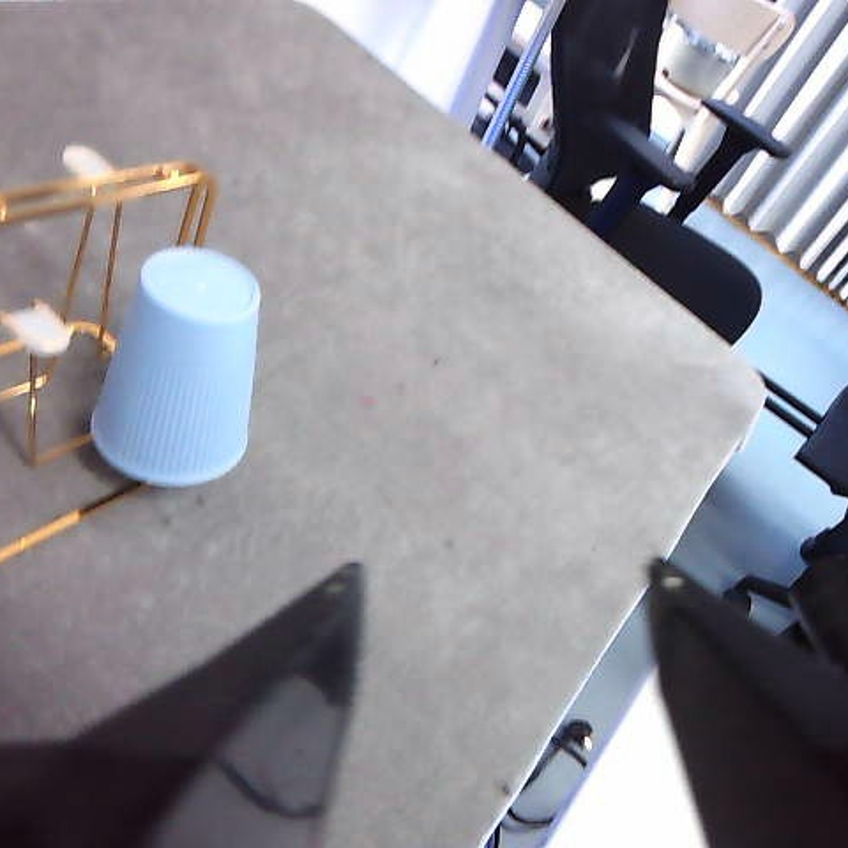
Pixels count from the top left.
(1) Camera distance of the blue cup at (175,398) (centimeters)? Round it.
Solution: 42
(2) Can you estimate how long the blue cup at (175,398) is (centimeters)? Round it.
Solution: 14
